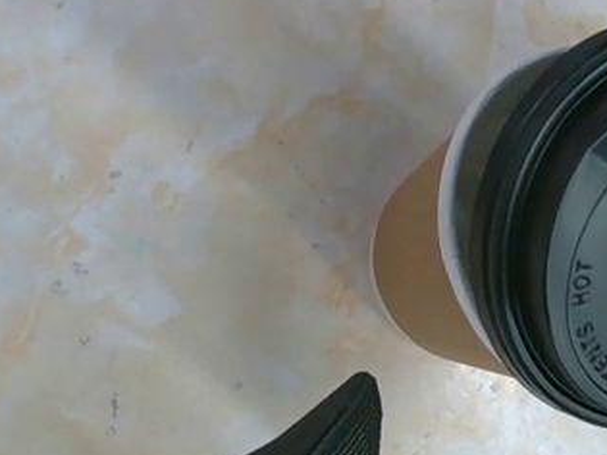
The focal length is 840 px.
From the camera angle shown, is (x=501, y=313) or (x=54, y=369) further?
(x=54, y=369)

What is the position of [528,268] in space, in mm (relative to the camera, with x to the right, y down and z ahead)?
(44, 8, 158)

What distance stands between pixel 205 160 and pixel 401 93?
0.068 m

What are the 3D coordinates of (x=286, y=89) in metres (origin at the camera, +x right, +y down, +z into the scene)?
(-0.004, -0.043, 0.271)

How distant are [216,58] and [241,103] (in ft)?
0.049

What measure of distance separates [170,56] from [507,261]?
0.141m

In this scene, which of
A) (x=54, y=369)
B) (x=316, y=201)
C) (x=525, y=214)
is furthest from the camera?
(x=316, y=201)

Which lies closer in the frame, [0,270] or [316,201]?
[0,270]

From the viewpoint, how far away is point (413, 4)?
0.285 metres

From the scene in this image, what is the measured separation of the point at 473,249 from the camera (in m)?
0.171

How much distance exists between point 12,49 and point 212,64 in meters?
0.052

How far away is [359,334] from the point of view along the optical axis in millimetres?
265

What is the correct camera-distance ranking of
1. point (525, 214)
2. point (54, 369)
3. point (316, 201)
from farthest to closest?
point (316, 201), point (54, 369), point (525, 214)

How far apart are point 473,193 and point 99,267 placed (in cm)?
12.0

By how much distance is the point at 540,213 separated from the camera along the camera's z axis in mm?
156

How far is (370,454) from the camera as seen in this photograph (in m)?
0.133

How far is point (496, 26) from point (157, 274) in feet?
0.469

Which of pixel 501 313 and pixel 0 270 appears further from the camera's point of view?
pixel 0 270

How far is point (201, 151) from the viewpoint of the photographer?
0.262 meters

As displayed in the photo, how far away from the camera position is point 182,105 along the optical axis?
26.2cm

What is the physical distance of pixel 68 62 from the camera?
0.256 metres

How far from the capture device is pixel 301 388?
25.8cm

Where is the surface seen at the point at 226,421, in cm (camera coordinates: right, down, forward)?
(-2.2, 5.7, 25.1)
